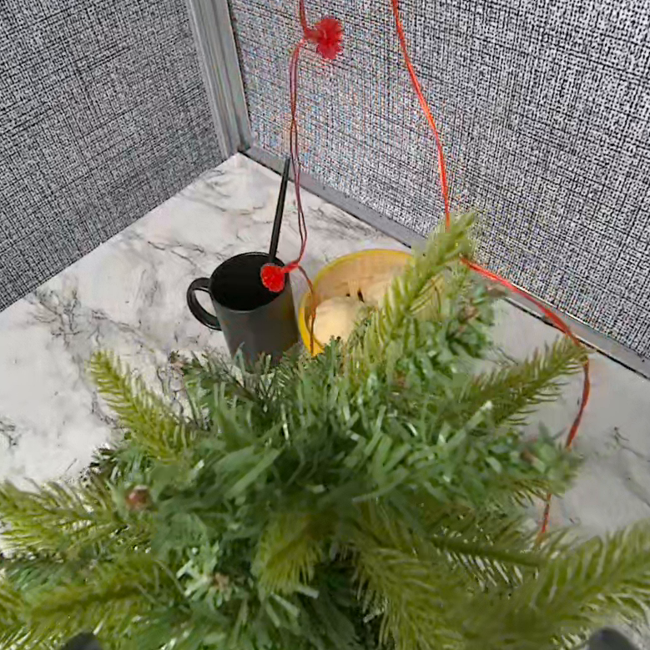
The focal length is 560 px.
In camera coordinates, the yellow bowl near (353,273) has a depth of 641 millimetres.
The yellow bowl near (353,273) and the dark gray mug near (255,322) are 137 millimetres apart.
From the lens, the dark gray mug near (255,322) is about 565 millimetres away.
